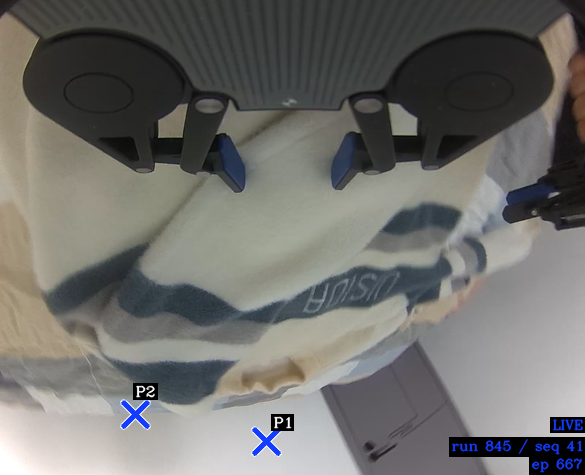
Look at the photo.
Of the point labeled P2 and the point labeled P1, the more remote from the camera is the point labeled P1.
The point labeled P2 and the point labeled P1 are 0.554m apart.
